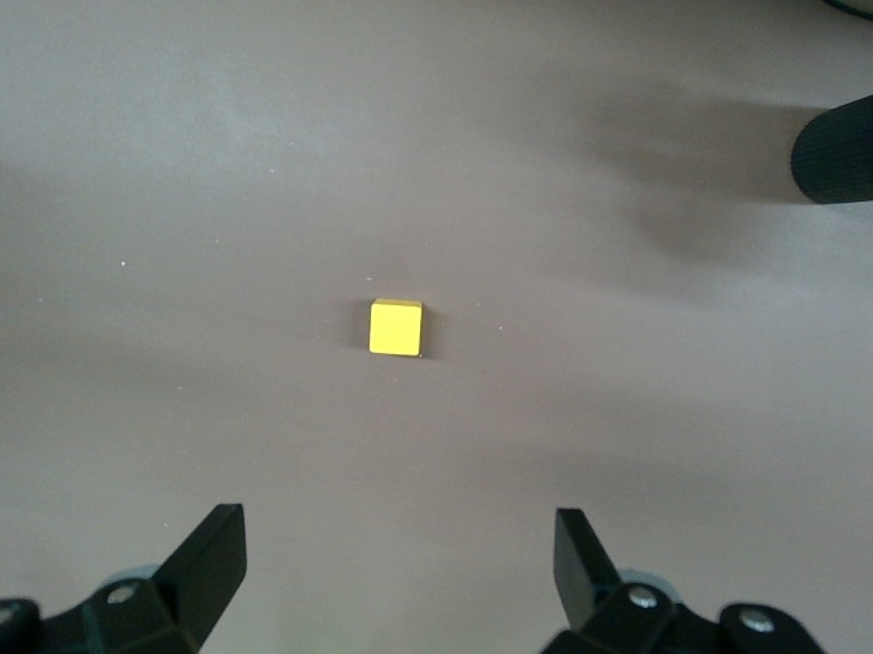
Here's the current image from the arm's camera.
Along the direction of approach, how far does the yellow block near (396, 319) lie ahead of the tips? 36.6 centimeters ahead.
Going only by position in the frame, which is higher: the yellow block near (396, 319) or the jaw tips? In the frame, the yellow block near (396, 319) appears higher than the jaw tips.
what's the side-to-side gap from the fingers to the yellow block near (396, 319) About 2.9 centimeters to the left, I think.
